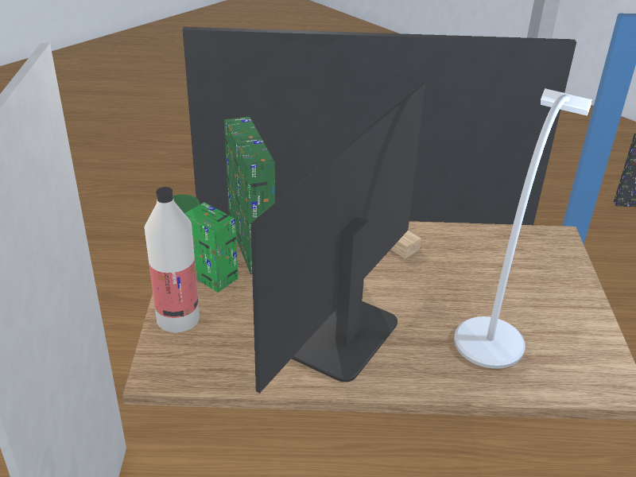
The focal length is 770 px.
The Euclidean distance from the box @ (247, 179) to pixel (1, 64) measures 3.77 meters.
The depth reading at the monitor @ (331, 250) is 1.37 meters.
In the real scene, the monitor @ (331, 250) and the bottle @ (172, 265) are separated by 0.31 meters, point to point.
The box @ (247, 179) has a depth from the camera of 1.56 meters.
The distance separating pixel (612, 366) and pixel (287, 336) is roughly 0.66 meters.
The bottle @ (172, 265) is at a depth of 1.45 meters.
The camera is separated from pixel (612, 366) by 1.51 meters.
